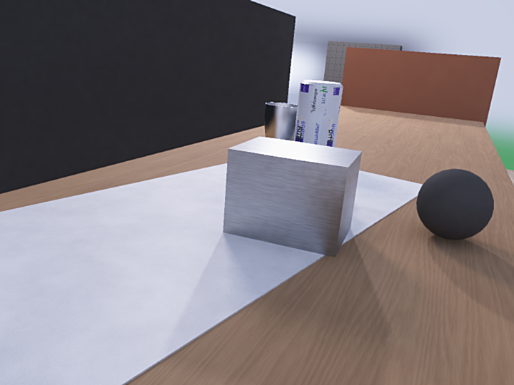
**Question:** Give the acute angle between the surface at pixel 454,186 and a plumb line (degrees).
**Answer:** 42

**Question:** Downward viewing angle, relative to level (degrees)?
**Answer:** 17

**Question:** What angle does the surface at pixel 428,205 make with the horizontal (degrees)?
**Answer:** 89

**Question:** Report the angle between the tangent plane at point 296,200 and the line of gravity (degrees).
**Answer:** 0

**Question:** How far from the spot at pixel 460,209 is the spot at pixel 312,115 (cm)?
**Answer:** 32.5

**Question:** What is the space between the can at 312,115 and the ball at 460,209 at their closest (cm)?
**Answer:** 25.5

